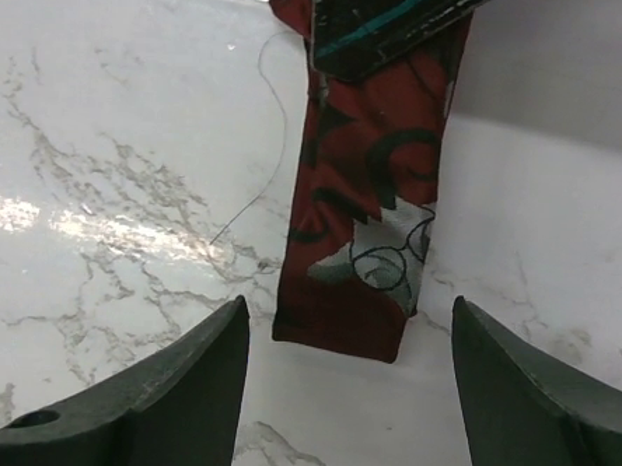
<question>Compute the depth of the red fabric at pixel (373, 133) in camera coordinates. Report lengths in metres.</question>
<answer>0.138 metres</answer>
